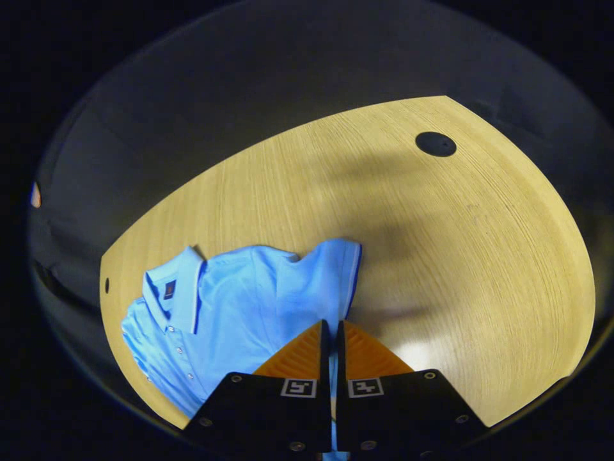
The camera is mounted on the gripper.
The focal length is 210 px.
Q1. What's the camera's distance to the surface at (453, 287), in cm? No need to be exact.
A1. 13 cm

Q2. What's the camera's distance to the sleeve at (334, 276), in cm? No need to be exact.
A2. 16 cm

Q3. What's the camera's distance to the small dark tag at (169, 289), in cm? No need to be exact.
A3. 23 cm

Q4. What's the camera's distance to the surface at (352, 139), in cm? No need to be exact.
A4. 23 cm

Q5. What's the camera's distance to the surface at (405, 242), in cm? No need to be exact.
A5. 16 cm

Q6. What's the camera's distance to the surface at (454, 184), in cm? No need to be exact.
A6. 17 cm

